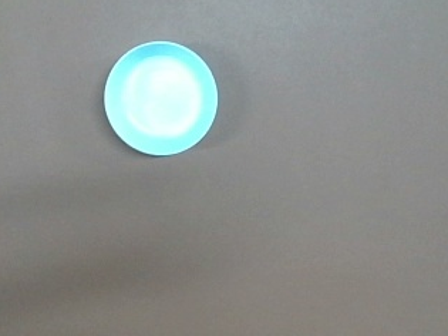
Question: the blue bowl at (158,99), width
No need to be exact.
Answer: 12 centimeters

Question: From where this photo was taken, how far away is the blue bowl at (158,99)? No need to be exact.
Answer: 62 centimeters

